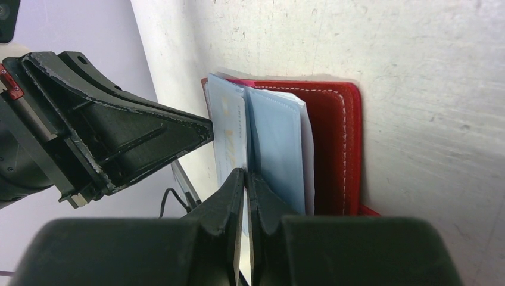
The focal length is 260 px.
[request] From where this photo was taken, how far away is the blue sleeve @ [277, 149]?
[reply] approx. 4.4 in
[request] I need to center on the red cover @ [333, 149]. Shift left or right?
[reply] right
[request] Quick one: lateral offset from the jaws to the blue sleeve @ [277, 149]?
[reply] right by 0.6 in
